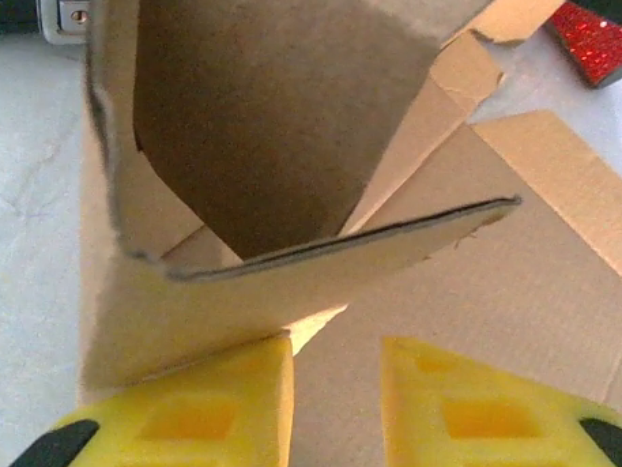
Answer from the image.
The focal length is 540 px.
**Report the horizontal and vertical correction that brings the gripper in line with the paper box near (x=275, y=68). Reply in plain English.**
Shift it 0.7 centimeters left and 5.6 centimeters up.

